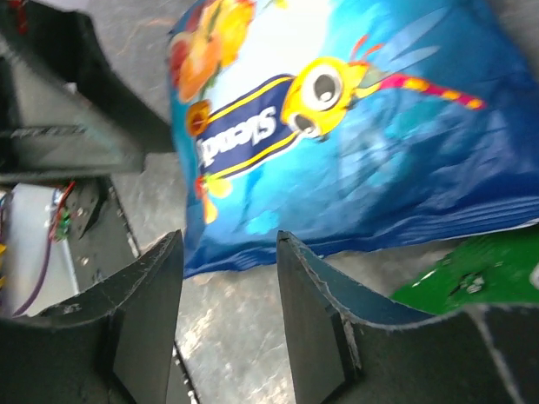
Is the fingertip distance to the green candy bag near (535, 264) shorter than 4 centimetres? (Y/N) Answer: N
